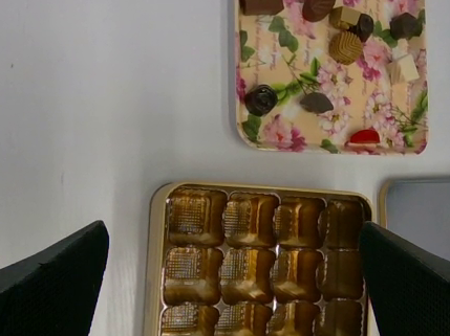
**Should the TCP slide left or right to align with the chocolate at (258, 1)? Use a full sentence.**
In this image, the chocolate at (258, 1) sits on the gripper's right.

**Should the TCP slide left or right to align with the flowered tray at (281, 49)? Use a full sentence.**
In this image, the flowered tray at (281, 49) sits on the gripper's right.

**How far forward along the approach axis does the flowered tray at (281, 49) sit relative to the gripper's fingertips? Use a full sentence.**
The approach depth from the fingertips to the flowered tray at (281, 49) is about 25.9 cm.

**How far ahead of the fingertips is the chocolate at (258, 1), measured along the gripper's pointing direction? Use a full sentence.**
Looking down the gripper's axis, the fingertips are behind the chocolate at (258, 1) by 27.4 cm.

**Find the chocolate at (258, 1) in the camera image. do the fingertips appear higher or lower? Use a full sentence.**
The fingertips are lower in the camera image.

